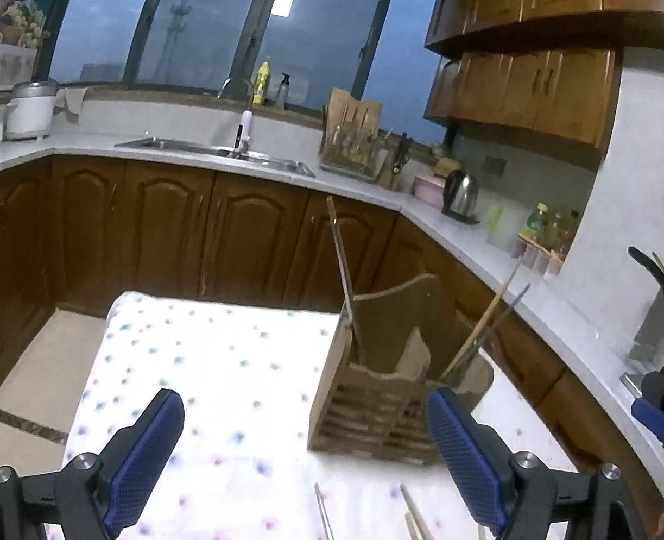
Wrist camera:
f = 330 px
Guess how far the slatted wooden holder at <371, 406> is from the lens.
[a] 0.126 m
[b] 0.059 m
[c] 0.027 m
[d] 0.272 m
d
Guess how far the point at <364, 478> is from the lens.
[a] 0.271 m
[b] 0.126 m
a
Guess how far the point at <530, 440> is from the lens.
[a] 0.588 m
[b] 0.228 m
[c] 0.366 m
c
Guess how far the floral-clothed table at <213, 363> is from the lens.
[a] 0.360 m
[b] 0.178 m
a
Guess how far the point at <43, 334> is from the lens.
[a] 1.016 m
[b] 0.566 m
a
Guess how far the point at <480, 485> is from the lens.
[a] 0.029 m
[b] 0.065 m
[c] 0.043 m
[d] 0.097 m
b
